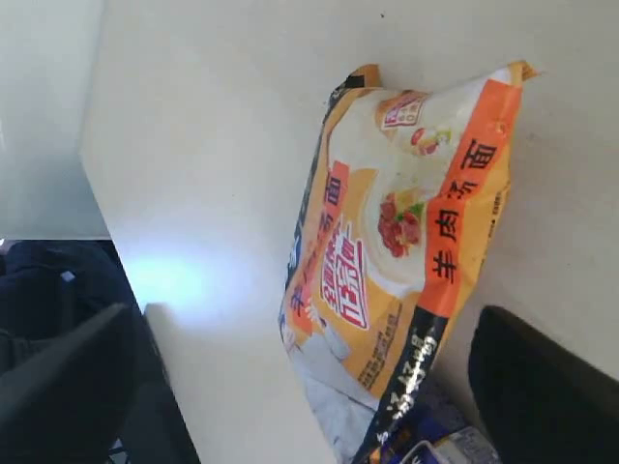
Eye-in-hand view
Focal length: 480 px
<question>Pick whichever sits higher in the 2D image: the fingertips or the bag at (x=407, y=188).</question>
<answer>the bag at (x=407, y=188)</answer>
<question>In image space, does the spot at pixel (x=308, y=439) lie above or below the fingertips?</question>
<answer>below</answer>
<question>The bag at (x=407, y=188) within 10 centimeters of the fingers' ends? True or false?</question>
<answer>true</answer>
